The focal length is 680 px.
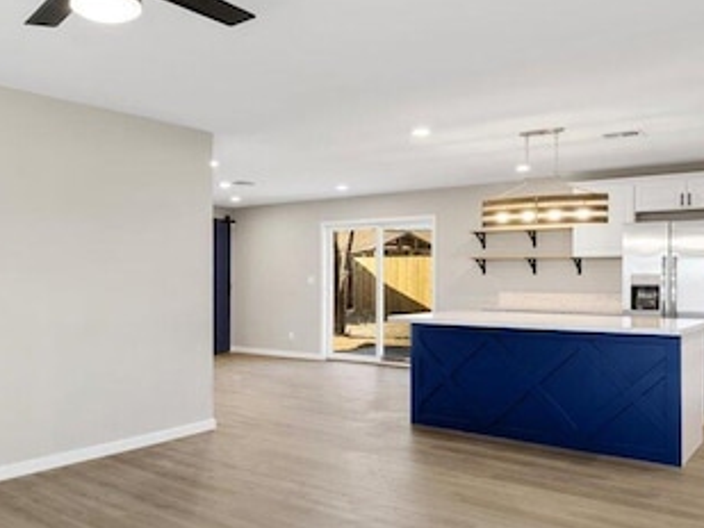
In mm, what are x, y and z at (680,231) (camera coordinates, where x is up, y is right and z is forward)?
(277, 3052, 6938)

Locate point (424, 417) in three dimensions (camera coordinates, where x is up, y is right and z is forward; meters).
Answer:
(-1.32, 0.60, 5.83)

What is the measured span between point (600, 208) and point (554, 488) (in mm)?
2122

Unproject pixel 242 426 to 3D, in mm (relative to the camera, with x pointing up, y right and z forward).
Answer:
(-1417, -959, 5724)

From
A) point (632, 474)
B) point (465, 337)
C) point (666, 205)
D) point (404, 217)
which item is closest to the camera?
point (632, 474)

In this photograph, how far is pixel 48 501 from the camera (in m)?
3.66

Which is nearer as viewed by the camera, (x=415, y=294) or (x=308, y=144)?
(x=308, y=144)

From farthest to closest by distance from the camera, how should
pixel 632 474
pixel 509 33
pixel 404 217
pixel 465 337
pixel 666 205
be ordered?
pixel 404 217 → pixel 666 205 → pixel 465 337 → pixel 632 474 → pixel 509 33

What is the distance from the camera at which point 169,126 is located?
535cm

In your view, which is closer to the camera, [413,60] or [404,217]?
[413,60]

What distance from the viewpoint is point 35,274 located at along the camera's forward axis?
433 cm

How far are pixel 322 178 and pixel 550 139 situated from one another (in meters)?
2.85

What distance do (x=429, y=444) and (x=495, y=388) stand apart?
2.34 feet

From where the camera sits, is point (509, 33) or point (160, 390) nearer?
point (509, 33)

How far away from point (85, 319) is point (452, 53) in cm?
296

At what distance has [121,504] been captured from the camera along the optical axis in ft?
12.0

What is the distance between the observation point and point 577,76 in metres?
4.41

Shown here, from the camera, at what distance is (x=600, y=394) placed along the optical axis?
5.04 m

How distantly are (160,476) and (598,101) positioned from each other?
3.88 meters

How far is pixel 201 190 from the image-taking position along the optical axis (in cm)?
559

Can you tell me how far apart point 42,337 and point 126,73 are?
1812mm

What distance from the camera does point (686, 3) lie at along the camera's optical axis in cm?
336

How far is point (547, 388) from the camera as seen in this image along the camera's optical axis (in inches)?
207
